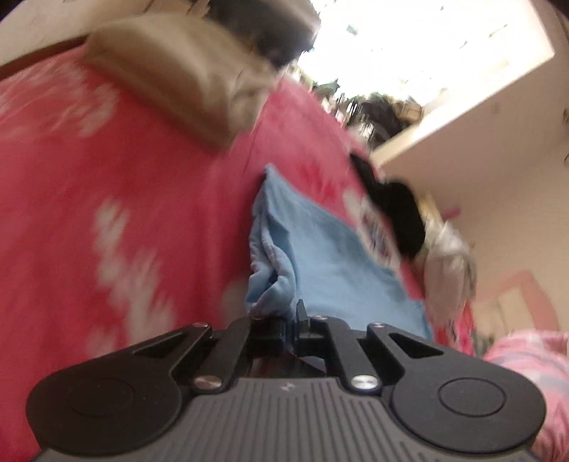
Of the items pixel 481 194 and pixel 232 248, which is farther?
pixel 481 194

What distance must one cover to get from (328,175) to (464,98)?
6.306ft

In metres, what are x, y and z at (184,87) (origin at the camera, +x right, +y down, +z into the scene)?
(-0.105, -0.162, 0.228)

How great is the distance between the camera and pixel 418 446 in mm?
36

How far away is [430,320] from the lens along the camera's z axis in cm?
66.1

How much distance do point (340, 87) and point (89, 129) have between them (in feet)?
8.053

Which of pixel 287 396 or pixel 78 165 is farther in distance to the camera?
pixel 78 165

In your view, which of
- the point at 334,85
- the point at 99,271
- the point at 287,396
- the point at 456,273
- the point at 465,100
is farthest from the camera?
the point at 334,85

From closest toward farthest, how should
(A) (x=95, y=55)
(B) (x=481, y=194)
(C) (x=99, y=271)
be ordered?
1. (C) (x=99, y=271)
2. (A) (x=95, y=55)
3. (B) (x=481, y=194)

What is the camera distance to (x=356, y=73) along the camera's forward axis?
265.8 centimetres

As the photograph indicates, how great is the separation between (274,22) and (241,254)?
0.519 m

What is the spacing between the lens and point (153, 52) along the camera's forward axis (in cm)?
20.5

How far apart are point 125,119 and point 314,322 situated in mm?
254

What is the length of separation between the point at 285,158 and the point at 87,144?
308mm

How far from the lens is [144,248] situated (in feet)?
0.600

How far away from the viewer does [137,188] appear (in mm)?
197

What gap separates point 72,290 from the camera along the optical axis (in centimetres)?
12.8

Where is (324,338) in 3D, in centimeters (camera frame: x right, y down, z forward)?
(1.5, 3.8, 10.1)

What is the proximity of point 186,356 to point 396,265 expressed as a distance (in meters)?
0.610

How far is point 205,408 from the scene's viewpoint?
5.0cm

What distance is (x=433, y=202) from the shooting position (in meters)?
1.694

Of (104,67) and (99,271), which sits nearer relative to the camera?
(99,271)

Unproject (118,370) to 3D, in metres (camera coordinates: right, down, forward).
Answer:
(-0.045, 0.034, 0.055)
